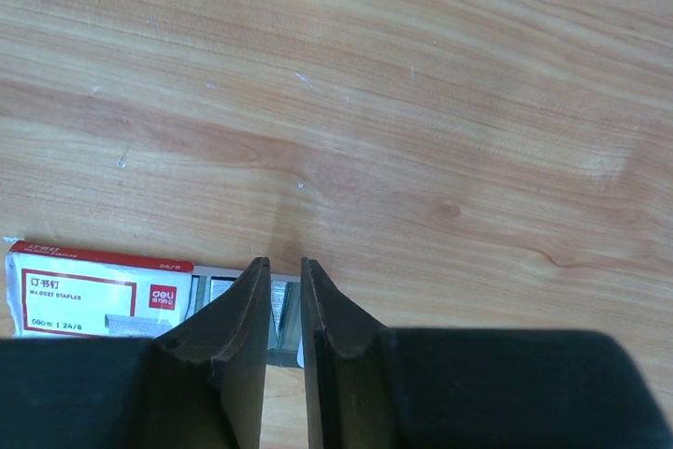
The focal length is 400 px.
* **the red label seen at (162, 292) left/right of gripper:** left
